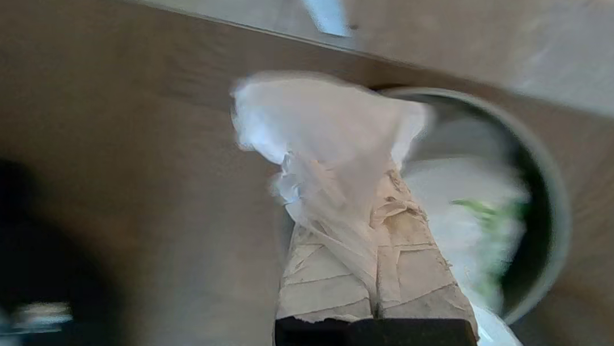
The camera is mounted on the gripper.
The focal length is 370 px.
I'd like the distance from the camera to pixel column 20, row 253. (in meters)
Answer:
0.483
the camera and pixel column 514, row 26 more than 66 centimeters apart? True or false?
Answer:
false
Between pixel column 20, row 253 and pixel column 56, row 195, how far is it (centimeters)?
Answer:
20.0
